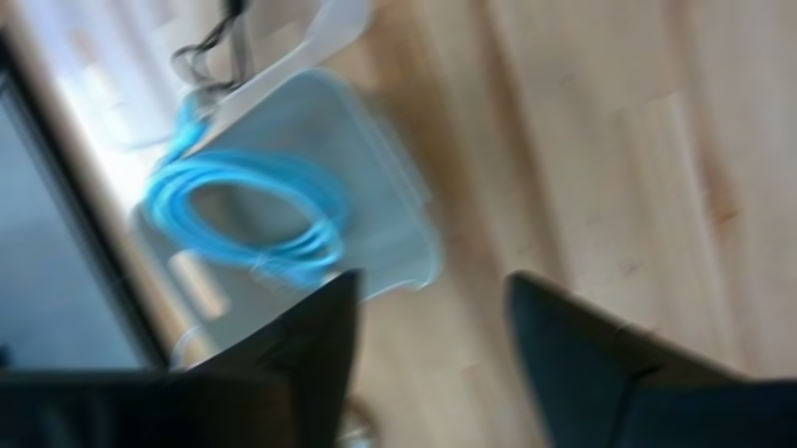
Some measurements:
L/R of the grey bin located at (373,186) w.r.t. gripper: left
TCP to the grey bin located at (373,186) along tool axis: 203 mm
